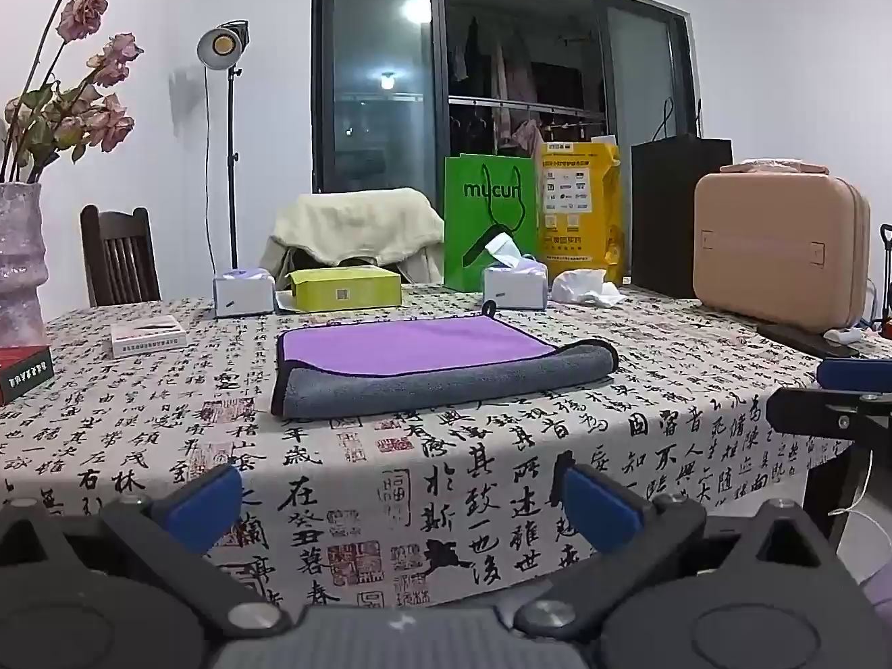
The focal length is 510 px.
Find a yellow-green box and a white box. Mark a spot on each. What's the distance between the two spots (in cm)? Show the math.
Yellow-green box: pixel (333, 289), depth ≈ 79.9 cm
White box: pixel (243, 292), depth ≈ 77.4 cm
Difference in the image plane ≈ 14.3 cm
Depth difference = 79.9 - 77.4 = 2.5 cm
Total distance = √(difference in the image plane² + depth difference²) = √(14.3² + 2.5²) = 14.5 cm
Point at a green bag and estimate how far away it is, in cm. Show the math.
Pixel: (491, 194)
Opposite edges: (445, 223), (537, 222)
Span in pixels = √((537 - 445)² + (223 - 222)²) = 92 px
Actual span ≈ 18.8 cm
Depth = focal length · actual span / span in pixels = 510 · 18.8 / 92 = 104.2 cm
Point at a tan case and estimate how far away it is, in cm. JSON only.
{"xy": [779, 228], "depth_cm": 58.4}
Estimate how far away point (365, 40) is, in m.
2.24
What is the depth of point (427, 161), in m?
2.48
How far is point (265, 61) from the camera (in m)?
2.05
